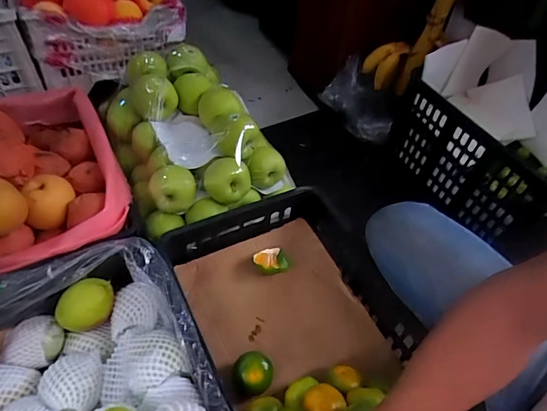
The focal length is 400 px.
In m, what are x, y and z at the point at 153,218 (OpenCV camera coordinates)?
(-0.233, 0.025, 0.772)

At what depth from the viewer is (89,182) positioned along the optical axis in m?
0.761

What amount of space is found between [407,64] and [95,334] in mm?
1137

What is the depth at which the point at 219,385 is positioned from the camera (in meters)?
0.530

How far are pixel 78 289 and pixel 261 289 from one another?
1.000 feet

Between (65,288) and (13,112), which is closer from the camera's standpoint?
(65,288)

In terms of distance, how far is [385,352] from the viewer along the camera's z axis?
0.692 meters

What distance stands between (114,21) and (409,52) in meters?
0.842

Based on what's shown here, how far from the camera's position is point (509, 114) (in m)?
1.136

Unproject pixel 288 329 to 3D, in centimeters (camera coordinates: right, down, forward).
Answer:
(2.6, 21.5, 69.1)

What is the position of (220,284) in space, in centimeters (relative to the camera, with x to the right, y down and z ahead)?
(-9.8, 14.5, 73.0)

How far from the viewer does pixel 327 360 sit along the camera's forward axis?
0.681 m

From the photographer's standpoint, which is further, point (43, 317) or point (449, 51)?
point (449, 51)

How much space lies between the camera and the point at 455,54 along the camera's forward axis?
1.084 meters

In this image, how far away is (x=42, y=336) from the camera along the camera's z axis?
61.6 cm

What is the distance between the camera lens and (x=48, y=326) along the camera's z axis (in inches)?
24.93

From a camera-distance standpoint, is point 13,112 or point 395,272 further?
point 13,112

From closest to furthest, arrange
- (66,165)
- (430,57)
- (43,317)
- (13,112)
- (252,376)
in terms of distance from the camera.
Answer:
(252,376), (43,317), (66,165), (13,112), (430,57)

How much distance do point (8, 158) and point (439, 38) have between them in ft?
3.836

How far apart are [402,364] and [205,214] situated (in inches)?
17.66

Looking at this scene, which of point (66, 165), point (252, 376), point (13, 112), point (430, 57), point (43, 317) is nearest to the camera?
point (252, 376)

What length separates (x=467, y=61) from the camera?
112.9 cm

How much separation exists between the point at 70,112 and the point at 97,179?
319 millimetres
